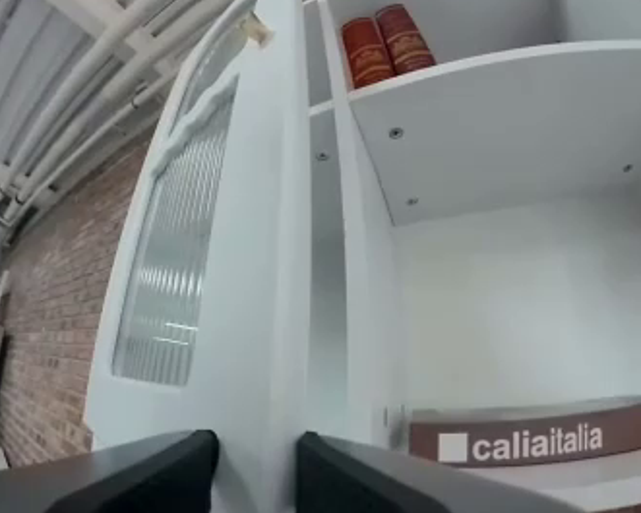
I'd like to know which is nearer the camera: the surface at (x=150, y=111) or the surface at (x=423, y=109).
surface at (x=423, y=109)
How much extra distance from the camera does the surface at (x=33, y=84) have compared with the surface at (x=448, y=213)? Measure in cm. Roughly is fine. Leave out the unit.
76
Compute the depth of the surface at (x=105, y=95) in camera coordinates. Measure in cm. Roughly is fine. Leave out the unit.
107
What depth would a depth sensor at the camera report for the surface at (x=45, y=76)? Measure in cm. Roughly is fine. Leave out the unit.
119
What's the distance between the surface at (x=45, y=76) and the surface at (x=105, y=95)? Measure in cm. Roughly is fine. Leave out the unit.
77
